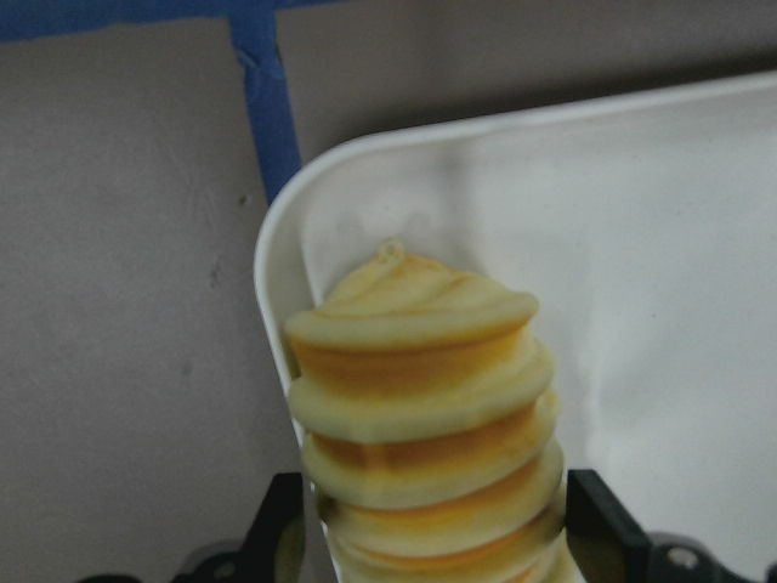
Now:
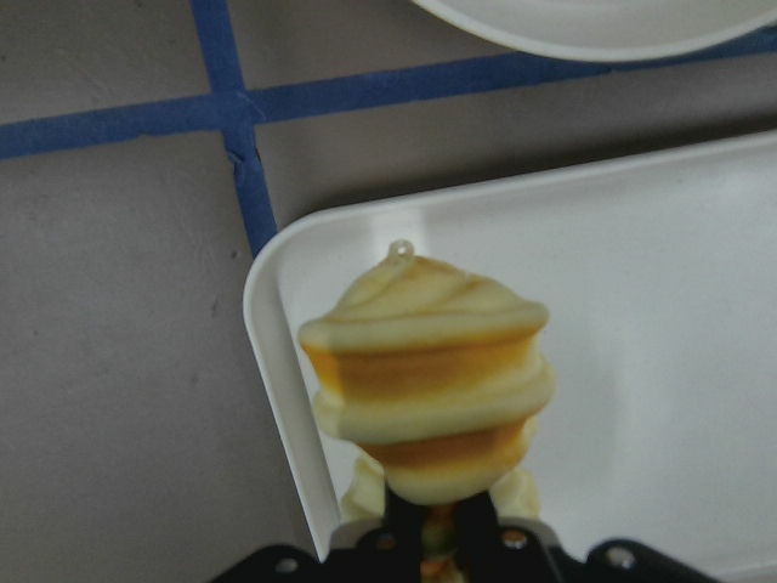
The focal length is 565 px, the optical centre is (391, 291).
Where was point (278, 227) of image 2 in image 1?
[303, 161]
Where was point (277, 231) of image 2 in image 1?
[300, 167]
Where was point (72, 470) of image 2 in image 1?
[28, 484]
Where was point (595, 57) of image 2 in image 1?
out of view
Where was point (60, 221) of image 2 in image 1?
[2, 148]
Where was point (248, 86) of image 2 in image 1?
out of view
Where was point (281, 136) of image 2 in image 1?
[311, 29]
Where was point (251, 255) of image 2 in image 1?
[266, 201]
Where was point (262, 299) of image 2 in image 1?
[280, 261]
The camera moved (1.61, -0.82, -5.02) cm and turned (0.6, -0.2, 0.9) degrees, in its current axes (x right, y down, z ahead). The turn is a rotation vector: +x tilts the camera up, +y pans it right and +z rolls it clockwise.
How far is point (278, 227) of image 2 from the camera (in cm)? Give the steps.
Match in image 1: (303, 161)
Lens distortion: small
With the camera's turn undone = (303, 161) rotated by (-0.6, 0.2, -0.9) degrees = (303, 169)
Shift in y = 169 - 227 = -58 px
Pixels from centre = 169 - 291 = -122 px
Depth = (focal length * move down - pixels from centre * move ahead) / shift = (565 * (-0.82) - (-122) * (-5.02)) / (-58) = (-463.3 - 612.44) / (-58) = -1075.74 / (-58) = 18.5 cm
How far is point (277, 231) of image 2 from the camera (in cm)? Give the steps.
Match in image 1: (300, 167)
Lens distortion: small
With the camera's turn undone = (300, 167) rotated by (-0.6, 0.2, -0.9) degrees = (300, 175)
Shift in y = 175 - 231 = -56 px
Pixels from centre = 175 - 291 = -116 px
Depth = (focal length * move down - pixels from centre * move ahead) / shift = (565 * (-0.82) - (-116) * (-5.02)) / (-56) = (-463.3 - 582.32) / (-56) = -1045.62 / (-56) = 18.7 cm
